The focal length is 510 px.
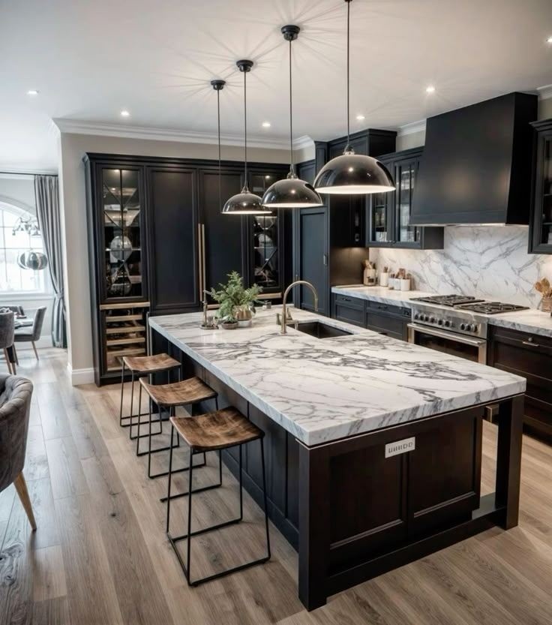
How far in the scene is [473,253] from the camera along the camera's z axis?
504 cm

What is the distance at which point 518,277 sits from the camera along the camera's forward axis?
15.1 feet

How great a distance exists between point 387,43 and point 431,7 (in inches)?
20.3

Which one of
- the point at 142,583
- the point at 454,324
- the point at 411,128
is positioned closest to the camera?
the point at 142,583

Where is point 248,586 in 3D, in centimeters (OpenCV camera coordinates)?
(-13, 125, 232)

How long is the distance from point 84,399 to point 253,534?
9.99ft

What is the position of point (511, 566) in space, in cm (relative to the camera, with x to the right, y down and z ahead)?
(113, 121, 243)

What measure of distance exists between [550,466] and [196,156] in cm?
473

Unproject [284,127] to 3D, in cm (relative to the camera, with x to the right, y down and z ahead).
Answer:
(10, -205, 562)

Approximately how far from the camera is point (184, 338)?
356 cm

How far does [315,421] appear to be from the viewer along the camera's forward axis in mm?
2012

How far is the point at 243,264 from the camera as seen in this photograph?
6.13 m

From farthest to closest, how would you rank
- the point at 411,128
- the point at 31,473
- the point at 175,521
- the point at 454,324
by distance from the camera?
the point at 411,128, the point at 454,324, the point at 31,473, the point at 175,521

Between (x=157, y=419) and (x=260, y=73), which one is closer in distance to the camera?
(x=260, y=73)

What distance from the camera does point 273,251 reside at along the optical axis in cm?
642

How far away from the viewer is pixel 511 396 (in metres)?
2.49

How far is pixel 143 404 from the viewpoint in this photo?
16.1ft

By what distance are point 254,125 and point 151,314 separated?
2365 millimetres

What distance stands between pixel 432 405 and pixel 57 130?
495 centimetres

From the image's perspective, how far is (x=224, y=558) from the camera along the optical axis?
8.28 feet

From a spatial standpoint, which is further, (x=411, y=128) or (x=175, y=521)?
(x=411, y=128)

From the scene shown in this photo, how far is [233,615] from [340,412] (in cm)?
97

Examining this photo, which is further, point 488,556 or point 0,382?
point 0,382
